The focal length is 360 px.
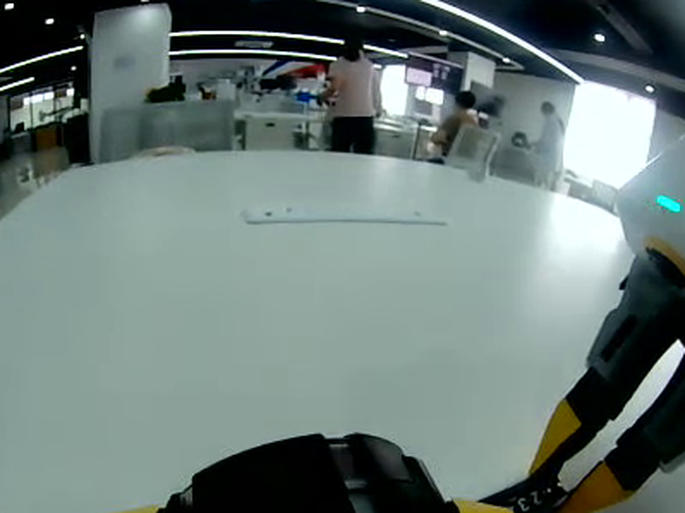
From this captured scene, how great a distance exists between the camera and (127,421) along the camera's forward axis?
16.0 cm

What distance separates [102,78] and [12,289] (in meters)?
5.582

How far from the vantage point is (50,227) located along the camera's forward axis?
1.330 ft

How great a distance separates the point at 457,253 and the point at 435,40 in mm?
6817

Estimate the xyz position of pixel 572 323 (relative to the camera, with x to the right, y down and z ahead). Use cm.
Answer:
(24.8, 5.9, 33.4)

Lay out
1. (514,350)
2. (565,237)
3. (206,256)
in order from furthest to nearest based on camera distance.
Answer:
(565,237)
(206,256)
(514,350)

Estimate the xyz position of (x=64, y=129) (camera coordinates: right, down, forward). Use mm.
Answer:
(-4010, -2166, 4088)

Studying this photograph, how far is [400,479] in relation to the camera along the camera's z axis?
0.074 meters

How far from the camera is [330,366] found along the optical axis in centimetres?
22.7

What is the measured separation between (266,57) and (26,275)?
6303 mm

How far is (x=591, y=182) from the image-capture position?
4387mm

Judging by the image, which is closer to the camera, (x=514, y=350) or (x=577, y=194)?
(x=514, y=350)

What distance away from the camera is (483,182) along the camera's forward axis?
41.85 inches

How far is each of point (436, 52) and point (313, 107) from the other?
3.125m

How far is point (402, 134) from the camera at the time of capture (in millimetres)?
3502

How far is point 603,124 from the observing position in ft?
13.842

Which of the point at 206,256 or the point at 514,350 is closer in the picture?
the point at 514,350

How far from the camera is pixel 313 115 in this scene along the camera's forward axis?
334.5 cm

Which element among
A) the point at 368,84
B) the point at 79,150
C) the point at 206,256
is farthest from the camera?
the point at 79,150

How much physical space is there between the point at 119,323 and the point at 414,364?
0.720 ft

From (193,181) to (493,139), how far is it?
9.813 feet

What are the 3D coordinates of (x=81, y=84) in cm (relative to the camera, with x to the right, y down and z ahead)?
(-381.6, -289.4, 411.3)

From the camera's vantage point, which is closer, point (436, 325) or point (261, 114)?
point (436, 325)
